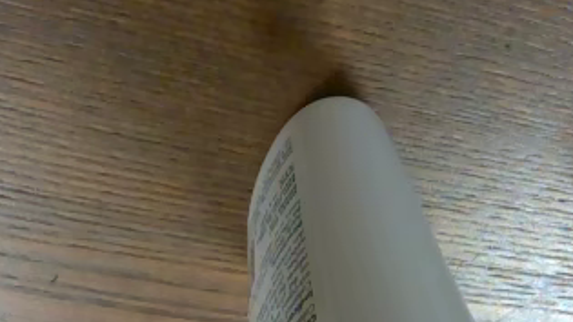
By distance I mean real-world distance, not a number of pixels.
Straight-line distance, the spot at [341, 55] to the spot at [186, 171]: 4.7 centimeters.
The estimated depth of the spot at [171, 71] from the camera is 13.5 centimeters.
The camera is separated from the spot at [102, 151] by 14.3 centimeters.
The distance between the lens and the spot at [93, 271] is 16.0 centimeters.
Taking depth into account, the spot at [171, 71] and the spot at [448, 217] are 8.1 centimeters apart.
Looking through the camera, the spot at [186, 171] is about 14.7 centimeters away.
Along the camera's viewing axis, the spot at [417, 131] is 14.6 centimeters out.
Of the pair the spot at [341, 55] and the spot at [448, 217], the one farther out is the spot at [448, 217].
